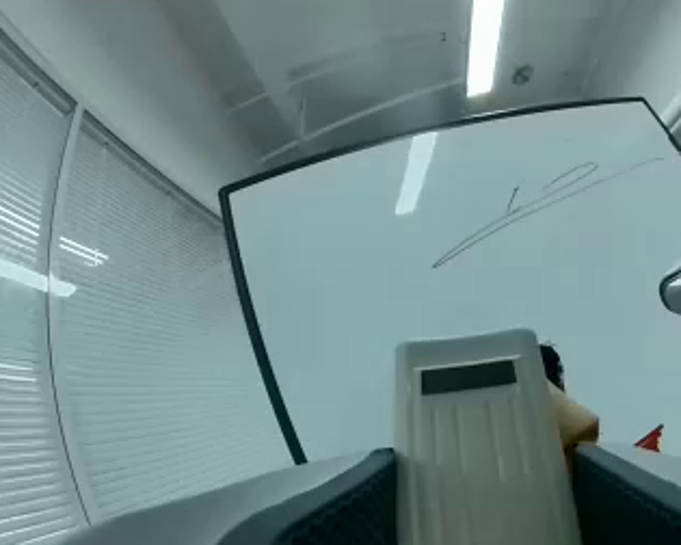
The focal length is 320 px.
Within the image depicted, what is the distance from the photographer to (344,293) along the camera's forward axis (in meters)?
0.671

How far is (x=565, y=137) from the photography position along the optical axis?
2.476 feet

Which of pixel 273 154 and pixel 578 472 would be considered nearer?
pixel 578 472

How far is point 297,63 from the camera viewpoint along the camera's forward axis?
7.098ft

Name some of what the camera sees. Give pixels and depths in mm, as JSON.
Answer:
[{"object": "eraser", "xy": [478, 504], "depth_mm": 68}]

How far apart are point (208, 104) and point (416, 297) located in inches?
91.23

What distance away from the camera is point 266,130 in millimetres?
2662

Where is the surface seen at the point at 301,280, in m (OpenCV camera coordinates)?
(-0.079, 0.015, 0.700)

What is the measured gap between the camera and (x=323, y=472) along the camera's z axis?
7.5 centimetres

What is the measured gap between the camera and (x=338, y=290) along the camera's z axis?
2.217 ft

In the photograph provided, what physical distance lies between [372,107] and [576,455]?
3003mm

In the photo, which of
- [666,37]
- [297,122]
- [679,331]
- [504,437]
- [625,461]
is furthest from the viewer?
[297,122]

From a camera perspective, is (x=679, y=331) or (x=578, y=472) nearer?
(x=578, y=472)

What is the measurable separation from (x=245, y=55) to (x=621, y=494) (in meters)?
2.539

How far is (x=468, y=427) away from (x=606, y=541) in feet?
0.163

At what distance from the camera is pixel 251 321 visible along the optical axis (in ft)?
2.206

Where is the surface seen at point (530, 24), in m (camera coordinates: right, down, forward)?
(1.328, -2.092, 2.008)

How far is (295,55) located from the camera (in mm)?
2101
